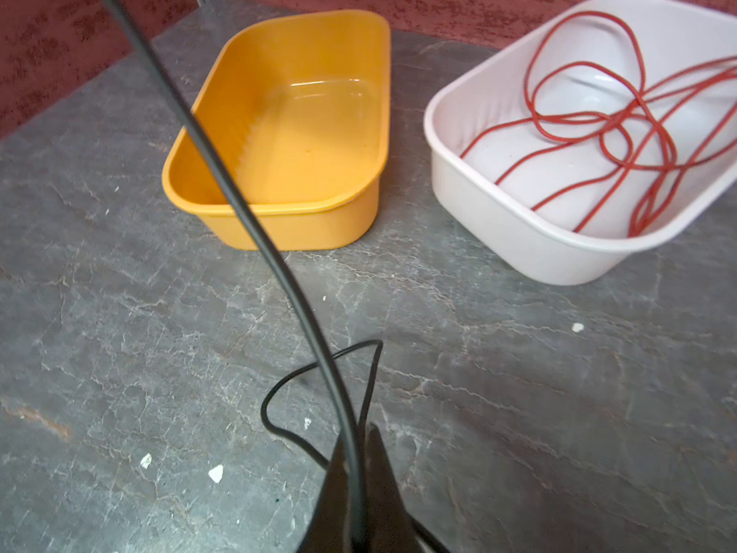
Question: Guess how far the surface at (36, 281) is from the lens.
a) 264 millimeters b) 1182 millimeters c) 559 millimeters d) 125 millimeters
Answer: a

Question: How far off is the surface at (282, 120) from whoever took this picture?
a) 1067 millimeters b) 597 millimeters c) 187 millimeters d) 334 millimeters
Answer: d

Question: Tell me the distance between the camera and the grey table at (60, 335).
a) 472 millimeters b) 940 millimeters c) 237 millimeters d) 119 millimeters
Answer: c

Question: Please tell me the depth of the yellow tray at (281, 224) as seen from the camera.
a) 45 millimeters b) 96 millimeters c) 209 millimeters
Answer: c

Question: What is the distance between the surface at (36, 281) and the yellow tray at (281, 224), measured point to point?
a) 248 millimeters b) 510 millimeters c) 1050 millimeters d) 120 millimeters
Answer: a

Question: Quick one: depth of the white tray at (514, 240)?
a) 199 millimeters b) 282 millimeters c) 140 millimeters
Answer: a

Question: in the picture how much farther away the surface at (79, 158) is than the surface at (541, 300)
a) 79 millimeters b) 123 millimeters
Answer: b

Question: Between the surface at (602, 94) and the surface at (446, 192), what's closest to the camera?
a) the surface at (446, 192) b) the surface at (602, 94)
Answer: a

